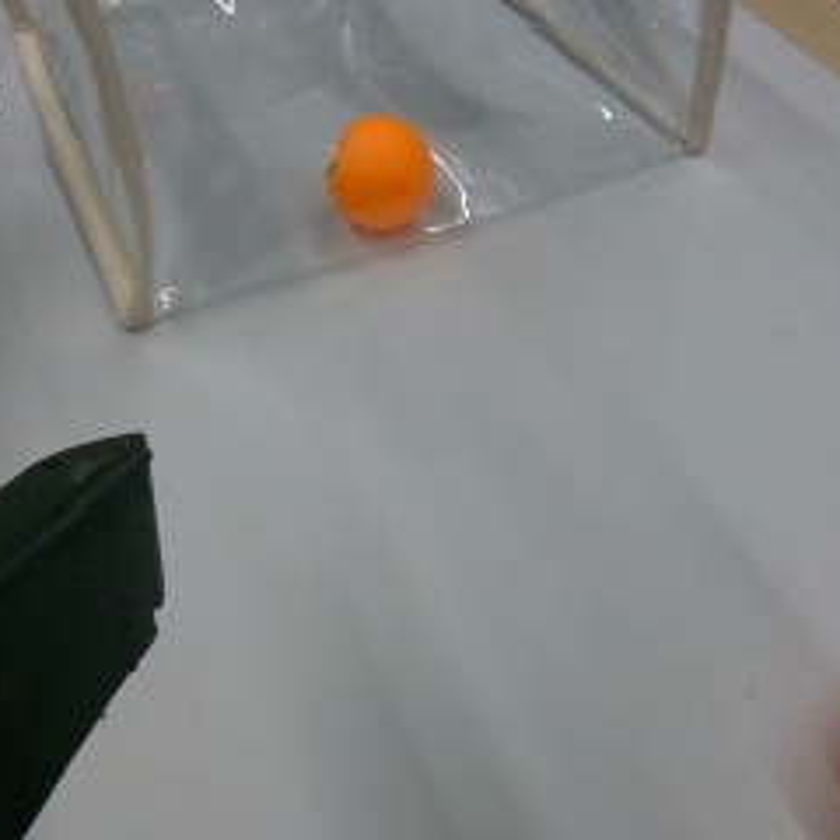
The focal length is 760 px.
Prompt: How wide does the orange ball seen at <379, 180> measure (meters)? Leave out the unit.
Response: 0.037

